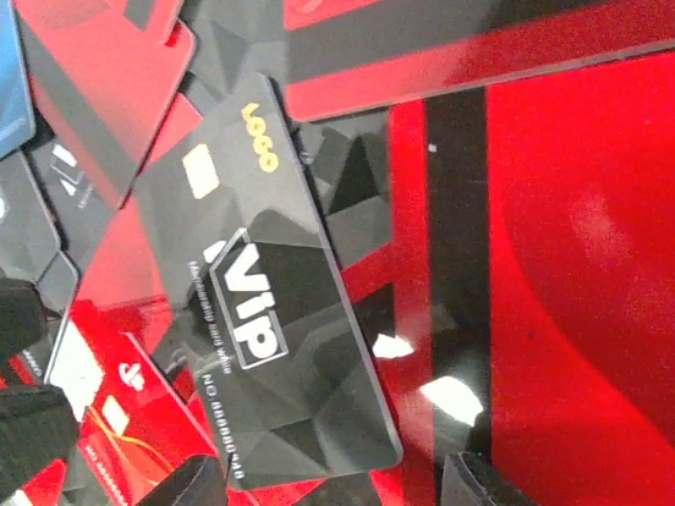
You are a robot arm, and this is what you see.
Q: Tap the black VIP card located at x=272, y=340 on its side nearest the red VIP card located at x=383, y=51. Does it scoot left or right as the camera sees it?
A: Left
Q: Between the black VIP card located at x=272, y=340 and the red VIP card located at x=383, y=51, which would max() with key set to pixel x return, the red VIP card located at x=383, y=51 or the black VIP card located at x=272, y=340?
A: The red VIP card
